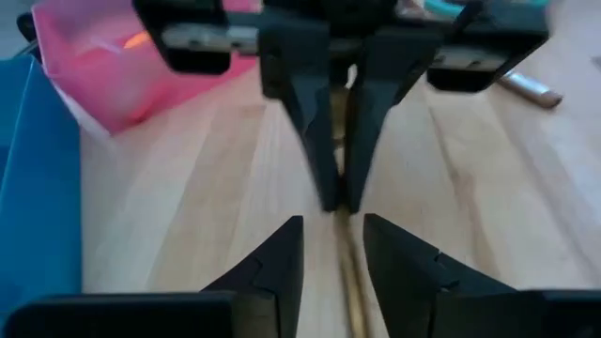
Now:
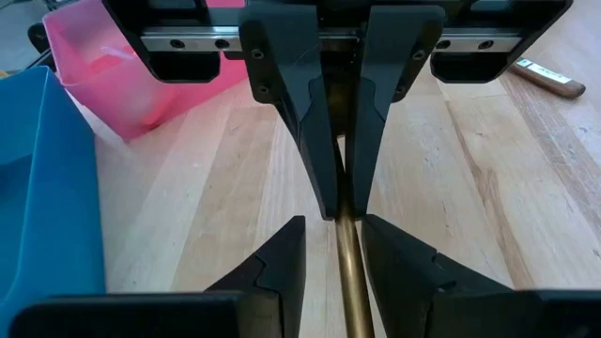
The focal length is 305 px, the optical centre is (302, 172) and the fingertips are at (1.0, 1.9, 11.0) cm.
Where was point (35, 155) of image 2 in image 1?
[13, 147]
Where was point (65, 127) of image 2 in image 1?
[48, 118]
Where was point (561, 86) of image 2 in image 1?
[538, 96]
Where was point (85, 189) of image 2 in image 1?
[66, 181]
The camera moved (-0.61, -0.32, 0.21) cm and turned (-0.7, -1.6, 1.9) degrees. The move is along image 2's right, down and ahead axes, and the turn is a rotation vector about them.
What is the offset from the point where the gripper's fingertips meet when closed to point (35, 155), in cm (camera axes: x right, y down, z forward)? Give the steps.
Same point in image 1: (13, 147)
Lens distortion: small
Without the rotation = (13, 147) rotated by (0.7, 1.6, -1.9) degrees = (28, 153)
Disparity in x = 28 − 35 = -7 px, too small to triangulate
Estimated depth ≈ 17.4 cm
Right of the camera ≈ -15.5 cm
Down from the camera ≈ -1.0 cm
From the fingertips = (right, down, depth) − fingertips = (-15.5, -1.0, 17.4) − (1.0, 1.9, 11.0) = (-16.5, -2.9, 6.4) cm
Is that point where the fingertips would close? no
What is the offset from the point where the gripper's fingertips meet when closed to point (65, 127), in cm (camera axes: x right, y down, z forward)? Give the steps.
Same point in image 1: (48, 118)
Lens distortion: small
Without the rotation = (48, 118) rotated by (0.7, 1.6, -1.9) degrees = (60, 124)
Disparity in x = 60 − 65 = -5 px, too small to triangulate
Estimated depth ≈ 23.5 cm
Right of the camera ≈ -18.6 cm
Down from the camera ≈ -3.5 cm
From the fingertips = (right, down, depth) − fingertips = (-18.6, -3.5, 23.5) − (1.0, 1.9, 11.0) = (-19.6, -5.4, 12.5) cm
Is that point where the fingertips would close? no
